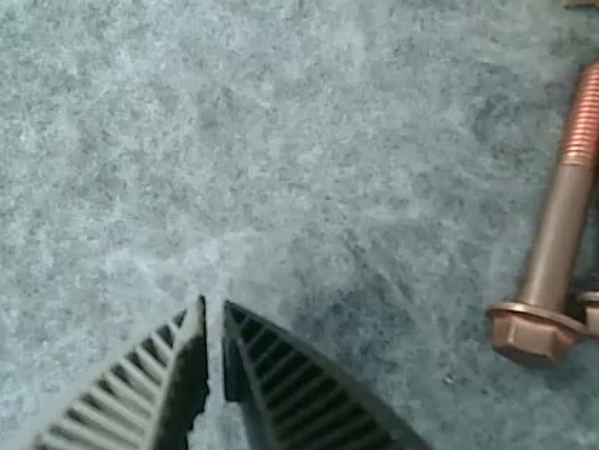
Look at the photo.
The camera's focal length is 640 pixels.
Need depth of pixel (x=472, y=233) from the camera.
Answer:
5.5 inches
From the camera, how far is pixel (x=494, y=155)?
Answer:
5.6 inches
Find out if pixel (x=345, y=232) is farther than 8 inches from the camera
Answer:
no
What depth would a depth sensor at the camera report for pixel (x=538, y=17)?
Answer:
5.8 inches
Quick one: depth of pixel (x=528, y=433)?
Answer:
5.2 inches
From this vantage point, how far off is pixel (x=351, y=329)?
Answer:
5.4 inches
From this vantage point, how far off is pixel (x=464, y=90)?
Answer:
5.7 inches
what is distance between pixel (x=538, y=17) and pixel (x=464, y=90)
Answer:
0.9 inches
